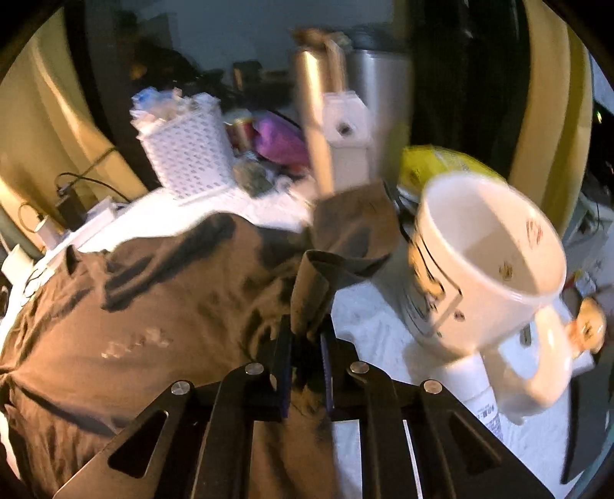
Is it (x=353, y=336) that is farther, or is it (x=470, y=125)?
(x=470, y=125)

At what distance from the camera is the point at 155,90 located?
186 mm

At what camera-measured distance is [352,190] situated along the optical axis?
5.60 inches

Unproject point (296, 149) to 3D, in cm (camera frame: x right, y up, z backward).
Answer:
(-0.9, 12.2, -23.7)

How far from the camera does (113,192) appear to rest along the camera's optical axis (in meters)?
0.295

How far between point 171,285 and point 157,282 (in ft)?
0.058

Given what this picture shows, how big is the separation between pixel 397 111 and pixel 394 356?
147mm

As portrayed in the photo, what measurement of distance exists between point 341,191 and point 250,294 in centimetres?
9.2

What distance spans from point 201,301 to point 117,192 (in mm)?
311

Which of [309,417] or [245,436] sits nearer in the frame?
[245,436]

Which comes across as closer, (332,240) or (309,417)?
(309,417)

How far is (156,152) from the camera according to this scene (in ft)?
0.706

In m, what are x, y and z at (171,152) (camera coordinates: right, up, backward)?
(-0.154, 0.126, -0.222)

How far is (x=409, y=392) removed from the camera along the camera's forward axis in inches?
2.59

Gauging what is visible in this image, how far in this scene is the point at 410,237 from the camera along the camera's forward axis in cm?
18.0

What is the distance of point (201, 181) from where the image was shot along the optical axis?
10.26 inches

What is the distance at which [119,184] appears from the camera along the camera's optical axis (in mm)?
289

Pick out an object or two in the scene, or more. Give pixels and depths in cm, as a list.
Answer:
- white mug (487, 261): 12.8 cm
